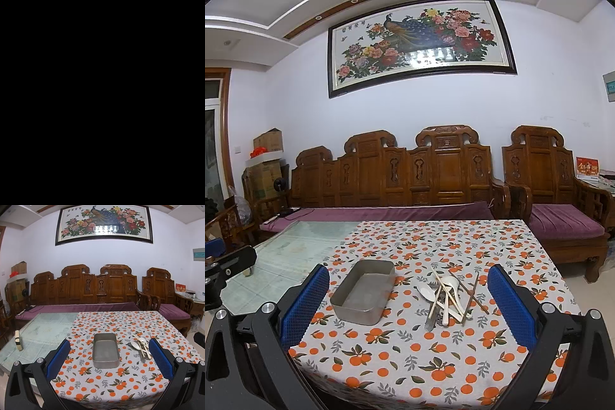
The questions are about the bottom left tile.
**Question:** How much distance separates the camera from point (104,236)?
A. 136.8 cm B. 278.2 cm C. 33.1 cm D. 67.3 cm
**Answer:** A

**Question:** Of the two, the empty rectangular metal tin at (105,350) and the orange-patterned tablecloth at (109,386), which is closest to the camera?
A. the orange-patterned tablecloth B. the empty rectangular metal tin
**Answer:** A

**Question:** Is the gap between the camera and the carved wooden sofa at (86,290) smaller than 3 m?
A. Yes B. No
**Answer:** A

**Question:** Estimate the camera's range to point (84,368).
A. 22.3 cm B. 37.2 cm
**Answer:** B

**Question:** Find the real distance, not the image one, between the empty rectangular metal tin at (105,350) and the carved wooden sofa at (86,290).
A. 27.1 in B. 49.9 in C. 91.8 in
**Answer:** B

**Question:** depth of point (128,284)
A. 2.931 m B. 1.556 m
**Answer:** B

